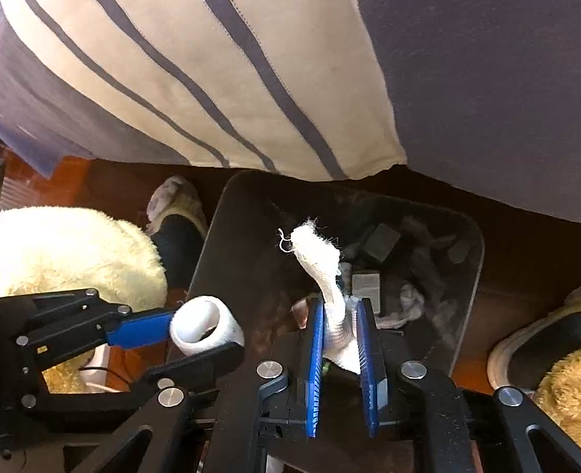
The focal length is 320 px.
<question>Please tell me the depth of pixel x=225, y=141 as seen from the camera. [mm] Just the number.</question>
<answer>206</answer>
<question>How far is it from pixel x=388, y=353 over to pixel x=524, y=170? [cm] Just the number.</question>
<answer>10.9</answer>
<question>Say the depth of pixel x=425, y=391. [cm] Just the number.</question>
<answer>6.1</answer>
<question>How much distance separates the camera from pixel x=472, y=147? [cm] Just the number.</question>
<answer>12.2</answer>
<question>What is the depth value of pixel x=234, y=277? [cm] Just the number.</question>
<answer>24.5</answer>
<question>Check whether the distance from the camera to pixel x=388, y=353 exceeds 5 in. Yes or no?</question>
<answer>no</answer>
